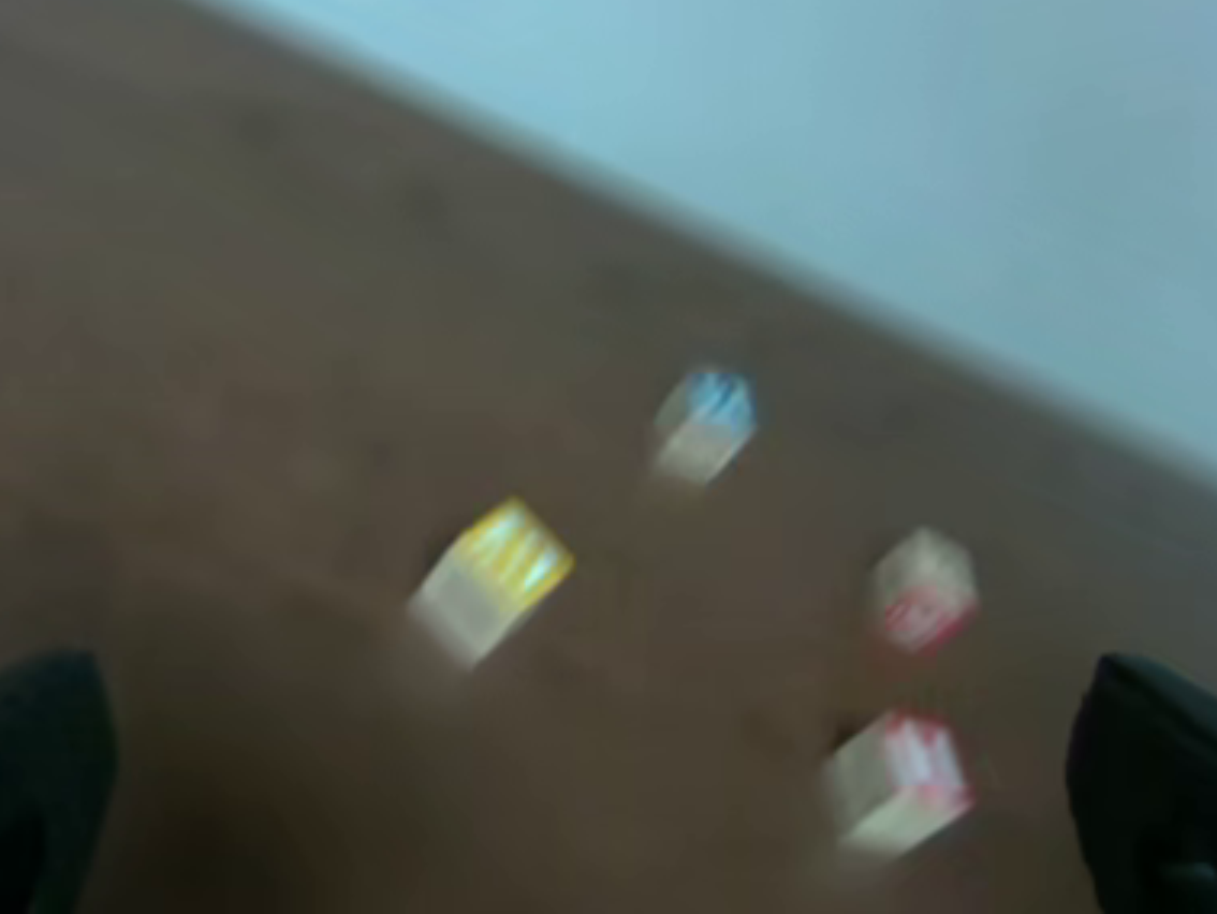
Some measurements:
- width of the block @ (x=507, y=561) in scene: 3.1 cm
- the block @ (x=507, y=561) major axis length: 4.9 cm
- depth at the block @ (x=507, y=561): 32.8 cm
